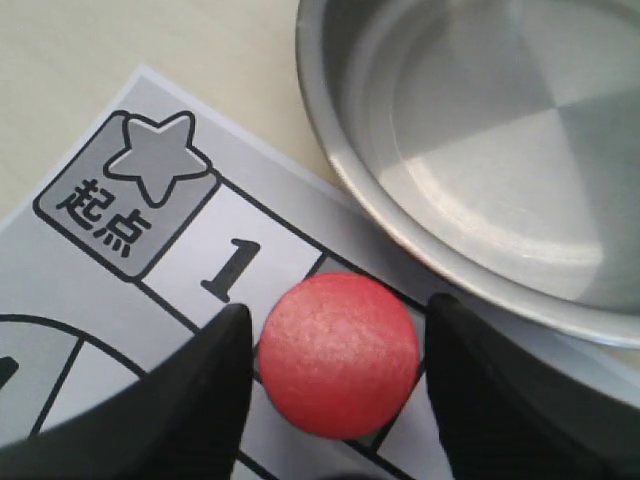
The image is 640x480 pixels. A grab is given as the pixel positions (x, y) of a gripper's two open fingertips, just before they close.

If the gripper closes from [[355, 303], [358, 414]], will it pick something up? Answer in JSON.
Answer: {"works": false, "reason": "too_narrow"}

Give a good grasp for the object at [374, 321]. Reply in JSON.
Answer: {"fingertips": [[234, 388], [440, 325]]}

